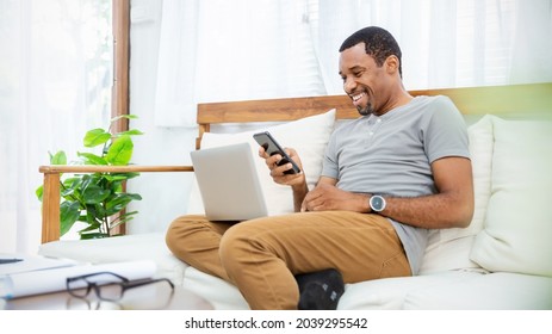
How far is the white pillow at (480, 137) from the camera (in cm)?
105.9
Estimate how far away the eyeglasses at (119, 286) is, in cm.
59.2
